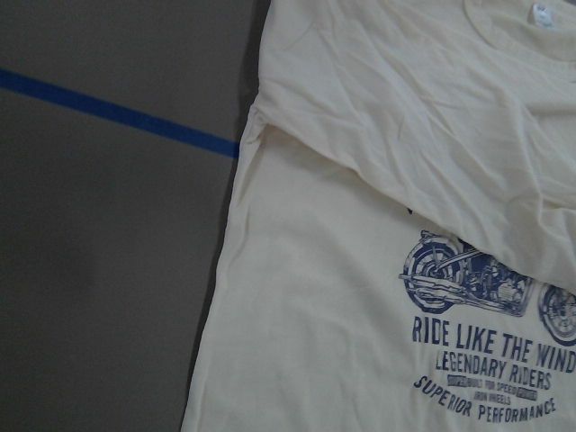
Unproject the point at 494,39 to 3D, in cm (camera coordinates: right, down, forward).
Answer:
(16.3, -14.2, 33.0)

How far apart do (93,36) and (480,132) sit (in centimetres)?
26.4

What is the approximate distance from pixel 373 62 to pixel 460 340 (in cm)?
20.2

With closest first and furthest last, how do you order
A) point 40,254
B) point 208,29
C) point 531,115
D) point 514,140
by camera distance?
point 40,254
point 208,29
point 514,140
point 531,115

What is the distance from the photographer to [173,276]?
23.5 centimetres

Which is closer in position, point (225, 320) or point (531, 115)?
point (225, 320)

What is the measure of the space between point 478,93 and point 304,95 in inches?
5.72

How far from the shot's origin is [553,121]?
0.34 m

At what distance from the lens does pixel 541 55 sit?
34.5 cm

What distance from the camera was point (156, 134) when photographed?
23.9 cm

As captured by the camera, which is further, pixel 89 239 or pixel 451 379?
pixel 451 379

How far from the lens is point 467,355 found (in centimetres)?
29.2

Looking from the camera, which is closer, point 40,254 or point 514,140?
point 40,254

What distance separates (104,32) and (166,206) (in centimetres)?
10.3

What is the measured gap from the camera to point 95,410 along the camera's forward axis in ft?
0.71

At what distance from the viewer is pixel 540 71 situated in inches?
13.49

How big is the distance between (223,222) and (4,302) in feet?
0.39

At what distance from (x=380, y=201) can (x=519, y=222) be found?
4.34 inches

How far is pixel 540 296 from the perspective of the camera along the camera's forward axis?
32.2 centimetres

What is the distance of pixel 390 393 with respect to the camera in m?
0.27

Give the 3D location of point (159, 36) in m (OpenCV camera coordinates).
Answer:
(-0.075, -0.107, 0.245)

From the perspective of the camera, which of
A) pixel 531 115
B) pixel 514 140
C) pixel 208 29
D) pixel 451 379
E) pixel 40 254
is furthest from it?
pixel 531 115

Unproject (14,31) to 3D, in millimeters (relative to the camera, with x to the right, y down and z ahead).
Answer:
(-145, -99, 220)
